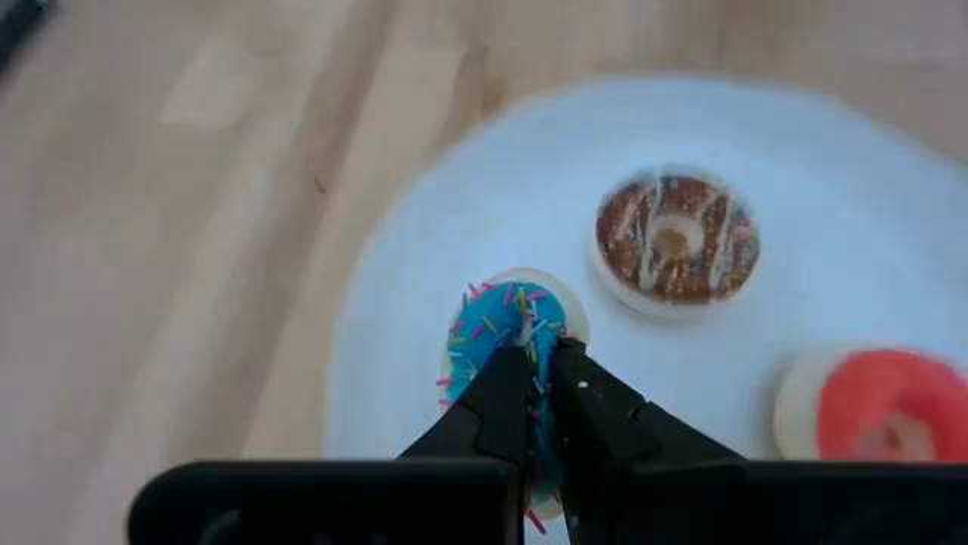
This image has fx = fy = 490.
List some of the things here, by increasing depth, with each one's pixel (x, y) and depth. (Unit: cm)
- red frosted donut: [881, 404], 10.7 cm
- chocolate frosted donut: [667, 242], 12.7 cm
- white plate: [864, 229], 12.9 cm

